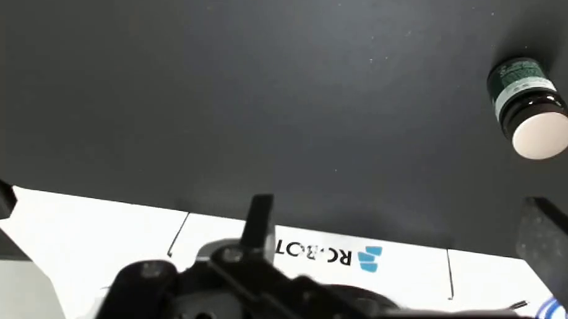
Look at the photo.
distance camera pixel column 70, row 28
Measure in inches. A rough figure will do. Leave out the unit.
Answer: 23
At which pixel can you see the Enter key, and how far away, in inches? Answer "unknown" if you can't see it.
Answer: unknown
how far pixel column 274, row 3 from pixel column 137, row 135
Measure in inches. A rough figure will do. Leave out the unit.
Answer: 11
